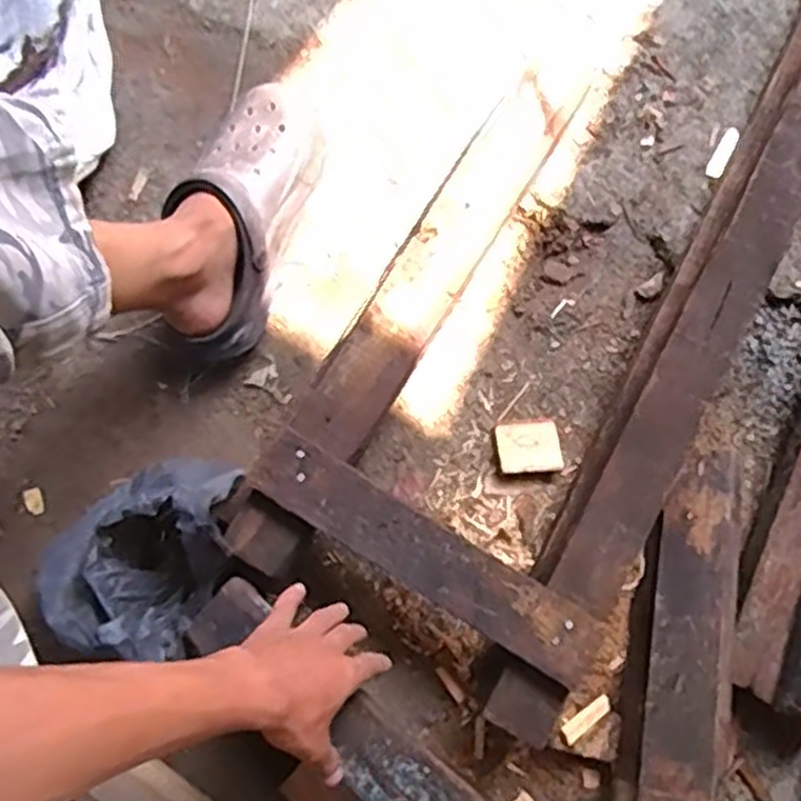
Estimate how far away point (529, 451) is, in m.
0.77
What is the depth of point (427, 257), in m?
0.71
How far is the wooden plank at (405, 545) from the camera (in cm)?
66.1
